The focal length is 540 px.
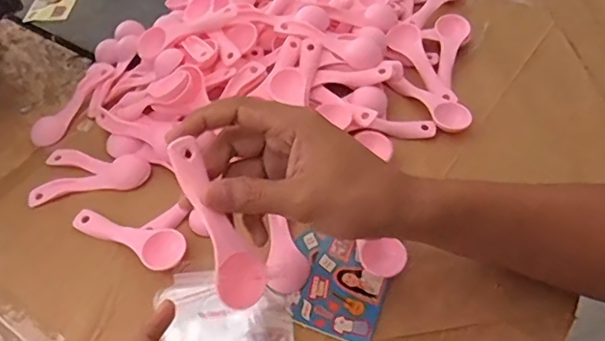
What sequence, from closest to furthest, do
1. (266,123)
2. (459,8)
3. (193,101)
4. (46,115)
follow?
(266,123) < (193,101) < (46,115) < (459,8)

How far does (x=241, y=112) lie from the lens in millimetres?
332

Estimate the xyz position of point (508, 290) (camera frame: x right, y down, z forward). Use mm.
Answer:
(164, 96, 427)

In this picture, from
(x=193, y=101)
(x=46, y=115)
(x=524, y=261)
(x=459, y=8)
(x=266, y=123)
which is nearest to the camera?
(x=266, y=123)

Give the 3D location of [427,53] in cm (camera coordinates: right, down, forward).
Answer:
(13.2, -12.3, 56.6)

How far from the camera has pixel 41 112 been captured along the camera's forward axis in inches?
22.92

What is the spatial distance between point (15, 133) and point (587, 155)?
1.900 feet

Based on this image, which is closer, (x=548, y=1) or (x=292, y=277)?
(x=292, y=277)

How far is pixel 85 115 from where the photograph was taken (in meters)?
0.567

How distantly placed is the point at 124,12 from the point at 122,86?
174 millimetres

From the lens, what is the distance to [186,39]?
1.787 ft

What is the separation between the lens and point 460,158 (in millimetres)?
498

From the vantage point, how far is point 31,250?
45.8 centimetres

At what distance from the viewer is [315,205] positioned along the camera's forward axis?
324mm

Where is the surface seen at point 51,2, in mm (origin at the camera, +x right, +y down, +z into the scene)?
(-337, -225, 719)

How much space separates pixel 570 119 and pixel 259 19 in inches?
13.18

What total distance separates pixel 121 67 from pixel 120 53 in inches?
1.42

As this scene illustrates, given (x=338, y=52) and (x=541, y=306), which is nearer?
(x=541, y=306)

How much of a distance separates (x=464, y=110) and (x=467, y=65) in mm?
78

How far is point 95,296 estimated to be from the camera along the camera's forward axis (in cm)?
42.7

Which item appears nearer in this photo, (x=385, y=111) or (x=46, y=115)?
(x=385, y=111)

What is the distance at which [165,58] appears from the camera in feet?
1.777

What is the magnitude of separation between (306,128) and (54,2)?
54.3 centimetres
